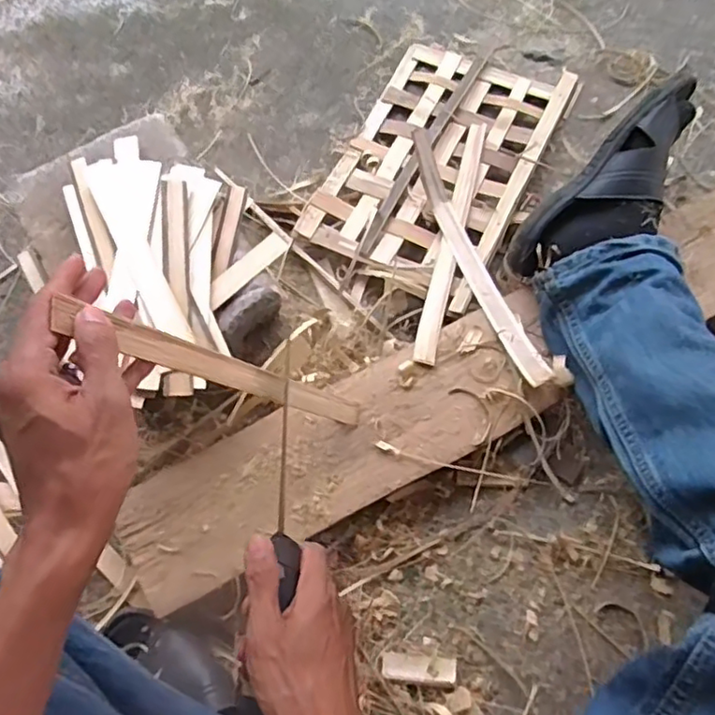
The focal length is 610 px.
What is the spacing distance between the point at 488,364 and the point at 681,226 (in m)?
0.270

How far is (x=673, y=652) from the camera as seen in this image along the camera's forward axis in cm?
36.5

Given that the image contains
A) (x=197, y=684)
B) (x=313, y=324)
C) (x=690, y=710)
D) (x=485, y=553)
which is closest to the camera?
(x=690, y=710)

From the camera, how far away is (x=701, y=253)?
0.656m

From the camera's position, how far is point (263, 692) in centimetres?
36.3

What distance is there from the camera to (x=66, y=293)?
1.149 ft

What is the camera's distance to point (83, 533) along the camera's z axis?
30.6 cm

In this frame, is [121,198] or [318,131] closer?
[121,198]

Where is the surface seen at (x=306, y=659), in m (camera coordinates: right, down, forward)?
(-0.031, 0.183, 0.371)

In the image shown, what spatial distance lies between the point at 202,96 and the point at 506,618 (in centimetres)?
74.8

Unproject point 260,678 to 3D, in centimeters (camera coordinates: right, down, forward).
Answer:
(-5.8, 19.1, 36.6)

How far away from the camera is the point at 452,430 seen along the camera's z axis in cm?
61.6

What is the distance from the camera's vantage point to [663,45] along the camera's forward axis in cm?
82.7

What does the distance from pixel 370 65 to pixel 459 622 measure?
70.8 centimetres

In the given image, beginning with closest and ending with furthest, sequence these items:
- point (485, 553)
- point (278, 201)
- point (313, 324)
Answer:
point (485, 553) < point (313, 324) < point (278, 201)

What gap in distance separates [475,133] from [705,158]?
0.944ft

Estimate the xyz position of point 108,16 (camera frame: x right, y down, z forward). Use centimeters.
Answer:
(-36.1, -49.3, 88.8)

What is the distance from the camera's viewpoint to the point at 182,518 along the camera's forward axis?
59.9 cm

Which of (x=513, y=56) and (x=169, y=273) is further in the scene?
(x=513, y=56)

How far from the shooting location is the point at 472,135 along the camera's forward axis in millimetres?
763

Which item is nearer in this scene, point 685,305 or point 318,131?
point 685,305

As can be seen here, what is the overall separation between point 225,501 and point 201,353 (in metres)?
0.223

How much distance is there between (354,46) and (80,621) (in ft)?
2.535
